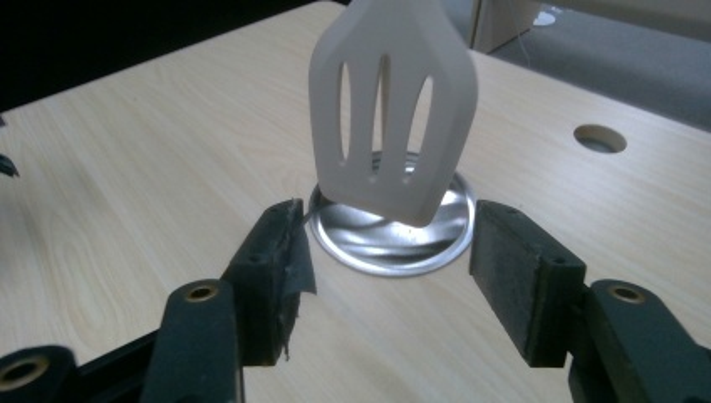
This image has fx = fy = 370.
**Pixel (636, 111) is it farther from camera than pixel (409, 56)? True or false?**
True.

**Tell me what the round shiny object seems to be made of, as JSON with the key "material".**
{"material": "metal"}

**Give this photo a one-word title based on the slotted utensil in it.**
Spatula

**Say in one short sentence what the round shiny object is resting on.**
The round shiny object is resting on a light wood-grain tabletop.

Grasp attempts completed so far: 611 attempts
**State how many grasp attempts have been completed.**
611 attempts

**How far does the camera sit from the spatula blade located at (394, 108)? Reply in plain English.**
The estimated depth of the spatula blade located at (394, 108) from the camera is 148 millimetres.

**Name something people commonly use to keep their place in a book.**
A bookmark

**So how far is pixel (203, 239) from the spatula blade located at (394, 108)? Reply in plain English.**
Straight-line distance, pixel (203, 239) to the spatula blade located at (394, 108): 223 millimetres.

